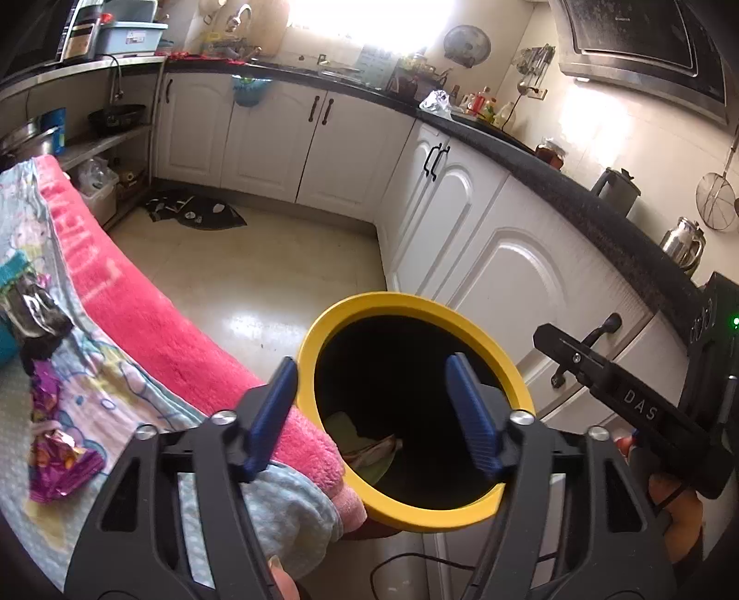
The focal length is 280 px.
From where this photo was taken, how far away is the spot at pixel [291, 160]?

47.5 in

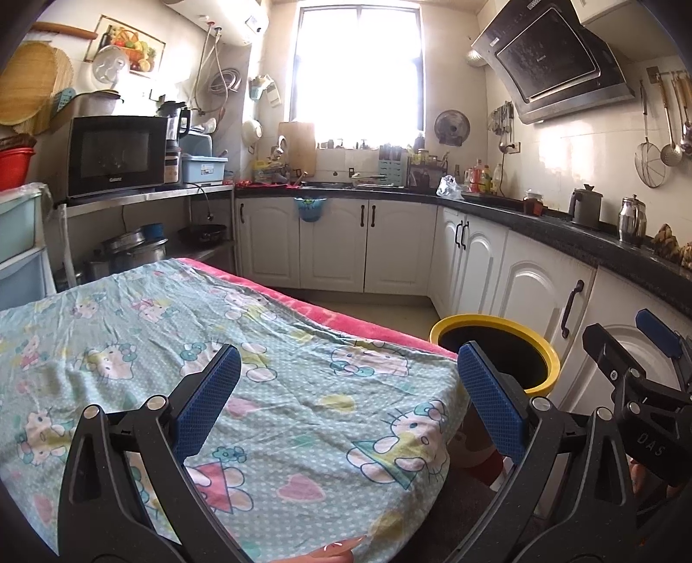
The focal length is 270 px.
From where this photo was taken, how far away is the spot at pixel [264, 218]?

62.9 in

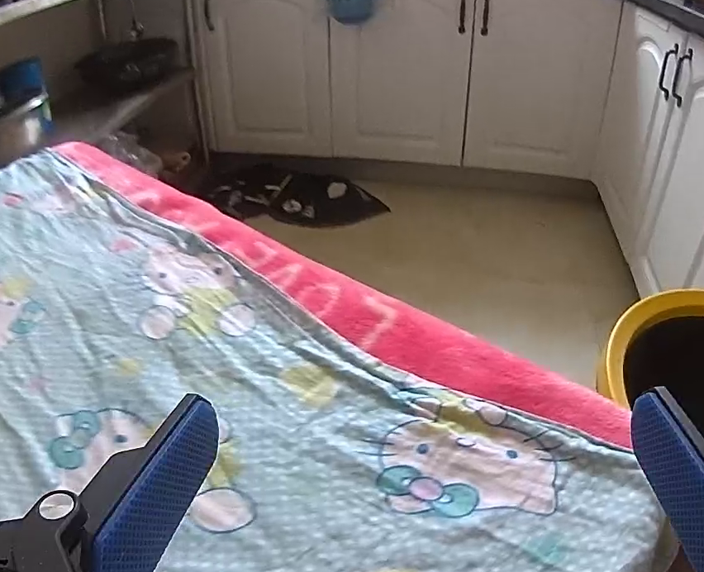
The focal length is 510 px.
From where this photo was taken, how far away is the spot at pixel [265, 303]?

14.5 in

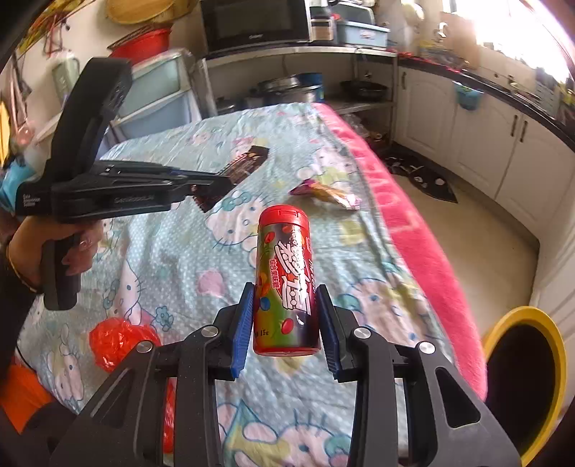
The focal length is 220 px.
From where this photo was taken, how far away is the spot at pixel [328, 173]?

12.1 in

